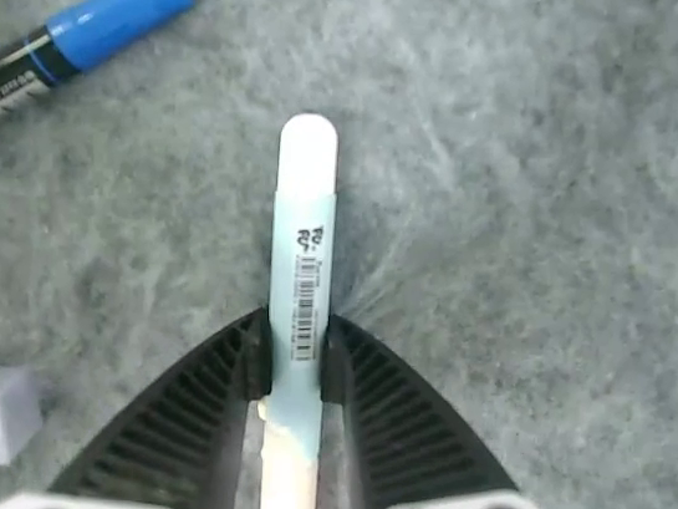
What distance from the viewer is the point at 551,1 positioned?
0.362 ft

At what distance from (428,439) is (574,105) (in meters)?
0.072

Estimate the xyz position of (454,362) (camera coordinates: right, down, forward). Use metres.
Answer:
(0.026, 0.024, 0.127)

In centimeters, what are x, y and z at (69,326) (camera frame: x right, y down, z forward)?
(-6.0, 1.6, 12.4)

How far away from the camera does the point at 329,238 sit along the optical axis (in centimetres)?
11.6

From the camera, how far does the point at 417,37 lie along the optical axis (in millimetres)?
112

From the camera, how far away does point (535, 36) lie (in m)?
0.112

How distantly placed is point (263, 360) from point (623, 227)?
8.1cm

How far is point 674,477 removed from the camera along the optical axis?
0.133 meters

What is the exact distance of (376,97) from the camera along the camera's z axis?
114mm

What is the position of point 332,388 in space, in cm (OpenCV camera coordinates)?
(-0.1, 2.7, 11.2)

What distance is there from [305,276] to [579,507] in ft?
0.283

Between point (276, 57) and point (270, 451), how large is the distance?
0.084 metres

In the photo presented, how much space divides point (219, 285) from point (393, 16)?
0.066 m

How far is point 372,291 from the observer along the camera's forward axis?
0.123 m

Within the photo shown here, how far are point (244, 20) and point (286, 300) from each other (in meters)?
0.057

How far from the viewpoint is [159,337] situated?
0.410 ft

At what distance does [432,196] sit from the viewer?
0.118 metres
